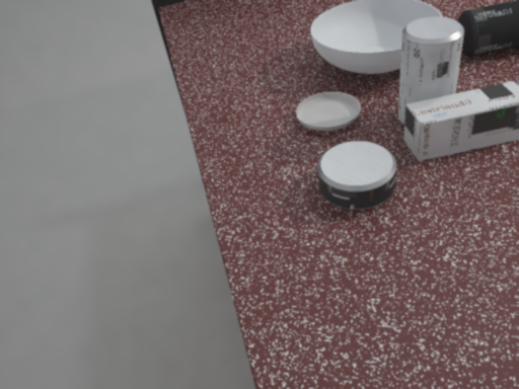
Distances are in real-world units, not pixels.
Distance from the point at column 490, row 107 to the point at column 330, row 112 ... 20.3 cm
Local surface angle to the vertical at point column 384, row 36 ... 60 deg
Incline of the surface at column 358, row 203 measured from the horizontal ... 90 deg
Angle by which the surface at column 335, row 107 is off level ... 0 deg
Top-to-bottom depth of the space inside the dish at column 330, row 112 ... 1.0 cm
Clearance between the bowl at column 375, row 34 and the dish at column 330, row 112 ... 4.0 cm
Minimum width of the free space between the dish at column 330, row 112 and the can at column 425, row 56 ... 4.9 cm
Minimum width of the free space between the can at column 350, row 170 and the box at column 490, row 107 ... 3.9 cm
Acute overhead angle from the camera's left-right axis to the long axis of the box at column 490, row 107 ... 9 deg
